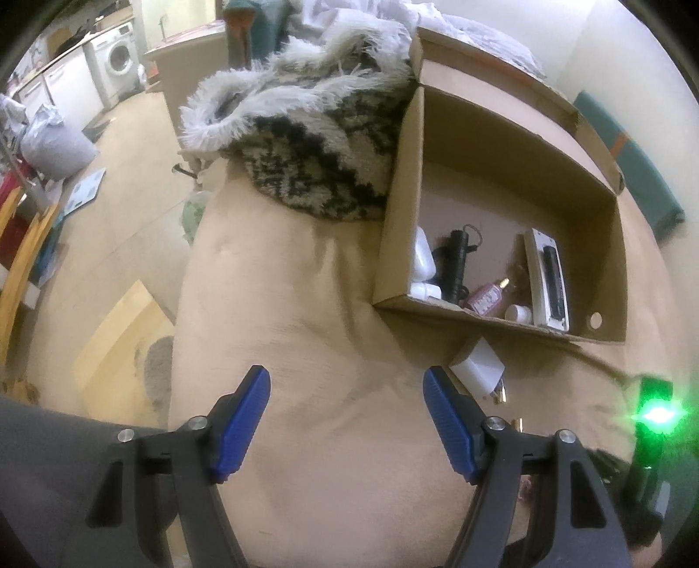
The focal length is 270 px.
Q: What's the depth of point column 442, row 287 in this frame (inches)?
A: Close to 9.5 in.
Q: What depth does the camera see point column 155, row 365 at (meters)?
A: Depth: 0.486 m.
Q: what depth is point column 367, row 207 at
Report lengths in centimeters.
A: 26.2 cm or so.
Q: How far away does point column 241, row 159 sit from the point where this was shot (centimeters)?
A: I'd say 29.3 cm.
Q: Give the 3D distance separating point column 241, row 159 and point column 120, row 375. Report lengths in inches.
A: 22.4 in
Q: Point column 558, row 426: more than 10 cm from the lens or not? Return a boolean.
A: true
